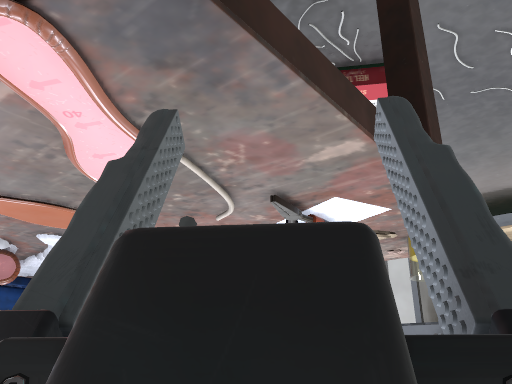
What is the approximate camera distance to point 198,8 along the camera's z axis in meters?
0.214

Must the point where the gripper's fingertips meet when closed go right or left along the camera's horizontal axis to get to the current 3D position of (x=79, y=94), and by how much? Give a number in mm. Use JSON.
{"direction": "left", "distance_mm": 118}

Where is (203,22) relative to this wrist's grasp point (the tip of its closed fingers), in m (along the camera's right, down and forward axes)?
(-0.035, -0.060, 0.057)

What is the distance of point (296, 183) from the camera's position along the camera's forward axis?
17.12 inches

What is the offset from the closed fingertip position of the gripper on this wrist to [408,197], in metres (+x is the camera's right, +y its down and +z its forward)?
(0.032, 0.027, -0.050)

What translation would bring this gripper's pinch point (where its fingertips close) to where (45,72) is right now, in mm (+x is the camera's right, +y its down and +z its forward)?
(-129, -43, 86)

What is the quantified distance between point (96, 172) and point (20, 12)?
0.197 meters

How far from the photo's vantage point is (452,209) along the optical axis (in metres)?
0.100

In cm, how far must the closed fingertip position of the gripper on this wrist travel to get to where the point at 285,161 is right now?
21.9

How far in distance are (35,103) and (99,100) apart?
0.042 metres

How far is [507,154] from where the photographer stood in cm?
211.5

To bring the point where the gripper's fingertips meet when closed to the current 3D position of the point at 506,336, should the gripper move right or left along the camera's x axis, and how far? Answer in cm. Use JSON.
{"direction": "right", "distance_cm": 2.7}

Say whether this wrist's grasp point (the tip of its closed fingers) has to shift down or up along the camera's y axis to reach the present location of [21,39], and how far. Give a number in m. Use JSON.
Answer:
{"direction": "up", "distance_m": 0.053}

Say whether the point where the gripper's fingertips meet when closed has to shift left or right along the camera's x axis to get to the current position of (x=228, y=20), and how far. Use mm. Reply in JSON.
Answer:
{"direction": "left", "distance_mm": 22}

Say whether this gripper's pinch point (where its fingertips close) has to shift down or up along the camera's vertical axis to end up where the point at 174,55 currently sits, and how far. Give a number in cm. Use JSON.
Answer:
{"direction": "up", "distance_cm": 5.1}

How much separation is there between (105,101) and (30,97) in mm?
46

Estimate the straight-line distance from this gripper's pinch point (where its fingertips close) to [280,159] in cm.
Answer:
21.5

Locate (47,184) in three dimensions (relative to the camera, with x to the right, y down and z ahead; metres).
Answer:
(-0.207, -0.007, 0.435)

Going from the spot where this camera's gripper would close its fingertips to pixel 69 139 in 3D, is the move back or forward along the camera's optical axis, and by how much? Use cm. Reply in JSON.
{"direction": "forward", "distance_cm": 16.4}

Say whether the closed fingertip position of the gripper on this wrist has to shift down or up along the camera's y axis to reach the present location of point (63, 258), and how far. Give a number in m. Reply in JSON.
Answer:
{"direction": "down", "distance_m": 0.041}
